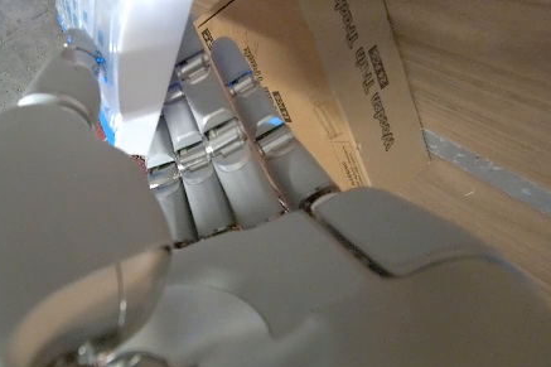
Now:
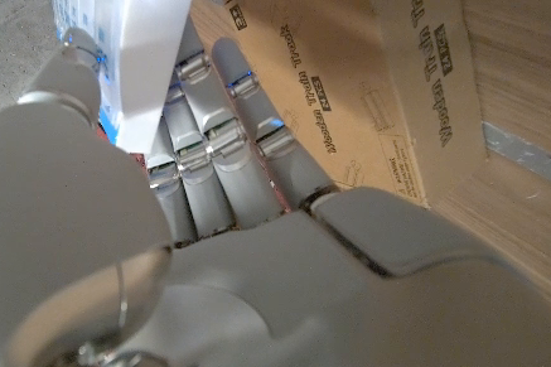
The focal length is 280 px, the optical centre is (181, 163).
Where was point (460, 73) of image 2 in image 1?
[397, 87]
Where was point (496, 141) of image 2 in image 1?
[434, 145]
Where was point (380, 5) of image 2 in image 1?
[317, 31]
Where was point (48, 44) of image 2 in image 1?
[41, 64]
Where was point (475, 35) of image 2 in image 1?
[406, 54]
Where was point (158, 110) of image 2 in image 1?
moved
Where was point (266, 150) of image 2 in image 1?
moved
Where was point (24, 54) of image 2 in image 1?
[18, 74]
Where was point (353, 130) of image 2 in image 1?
[311, 138]
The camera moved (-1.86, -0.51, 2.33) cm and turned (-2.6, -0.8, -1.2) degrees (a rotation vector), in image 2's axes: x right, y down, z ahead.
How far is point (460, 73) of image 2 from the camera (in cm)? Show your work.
Same point in image 1: (397, 87)
Lens distortion: small, but non-square pixels can throw off triangulation
Estimated depth ≈ 19.4 cm
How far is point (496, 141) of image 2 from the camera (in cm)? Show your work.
Same point in image 1: (434, 145)
Lens distortion: small
Corrected for the turn = (434, 145) rotated by (2.6, 0.8, 1.2) degrees = (443, 137)
Shift in x = 443 - 496 = -53 px
Pixels from centre = 443 - 181 = 262 px
Depth = (focal length × move right - pixels from centre × move ahead) / shift = (280 × (-1.86) - 262 × 2.33) / (-53) = (-520.8 - 610.46) / (-53) = -1131.26 / (-53) = 21.3 cm
